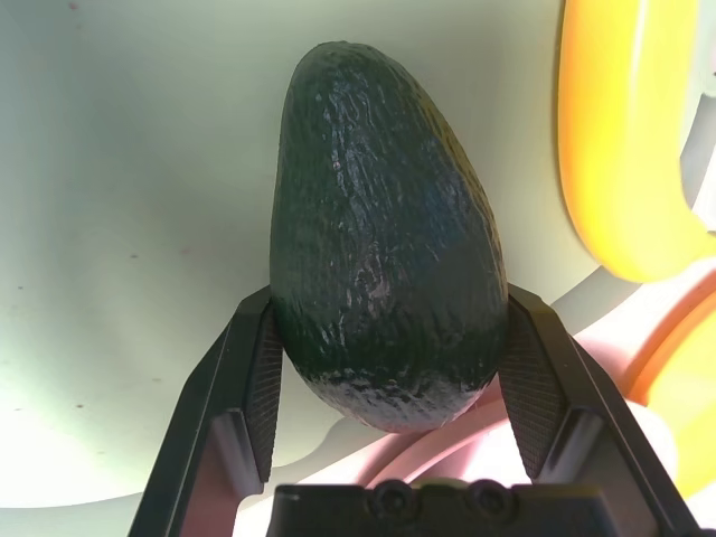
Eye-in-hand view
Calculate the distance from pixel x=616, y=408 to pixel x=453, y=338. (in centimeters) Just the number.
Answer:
3.2
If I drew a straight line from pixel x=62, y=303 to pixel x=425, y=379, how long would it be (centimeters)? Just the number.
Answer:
10.2
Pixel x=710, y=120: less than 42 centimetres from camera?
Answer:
Yep.
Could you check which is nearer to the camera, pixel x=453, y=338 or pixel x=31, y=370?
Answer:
pixel x=453, y=338
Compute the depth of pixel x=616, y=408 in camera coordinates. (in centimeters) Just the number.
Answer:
7.8
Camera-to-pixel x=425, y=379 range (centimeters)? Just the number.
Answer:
9.5
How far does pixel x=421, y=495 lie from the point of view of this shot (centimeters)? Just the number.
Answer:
6.3
